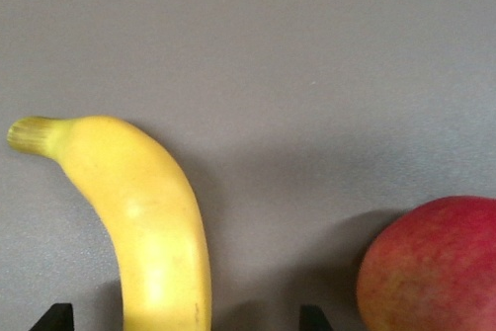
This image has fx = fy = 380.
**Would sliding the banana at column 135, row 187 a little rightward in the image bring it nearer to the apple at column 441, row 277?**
yes

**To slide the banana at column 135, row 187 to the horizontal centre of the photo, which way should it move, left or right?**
right

